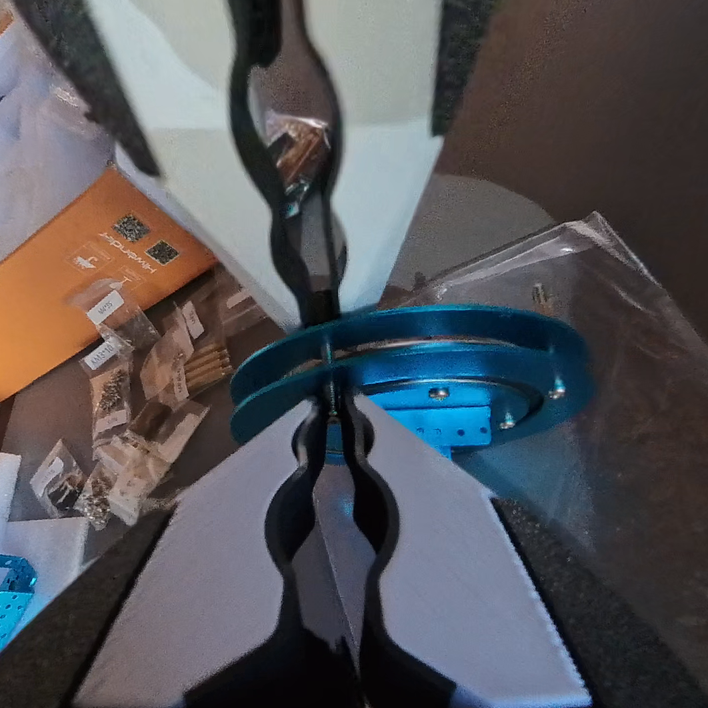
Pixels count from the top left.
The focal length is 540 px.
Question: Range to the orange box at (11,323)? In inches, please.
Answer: 14.9 in

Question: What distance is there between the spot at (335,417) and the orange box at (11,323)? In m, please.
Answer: 0.332 m

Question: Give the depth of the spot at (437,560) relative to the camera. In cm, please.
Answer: 7.9 cm

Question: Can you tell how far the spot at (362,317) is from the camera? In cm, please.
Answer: 13.9 cm

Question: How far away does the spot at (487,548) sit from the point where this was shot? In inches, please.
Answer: 3.2 in

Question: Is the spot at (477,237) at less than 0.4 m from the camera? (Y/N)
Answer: Y

